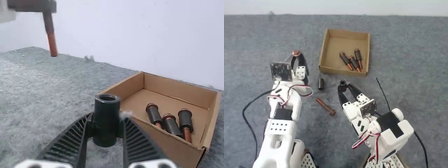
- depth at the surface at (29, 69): 43cm.
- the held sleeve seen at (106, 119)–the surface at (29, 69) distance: 41cm.
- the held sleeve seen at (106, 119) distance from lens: 10cm.
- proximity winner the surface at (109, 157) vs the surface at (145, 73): The surface at (109, 157).
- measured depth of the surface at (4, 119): 24cm.
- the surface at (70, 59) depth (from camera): 54cm.
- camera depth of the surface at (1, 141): 20cm.
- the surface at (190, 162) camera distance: 17cm.
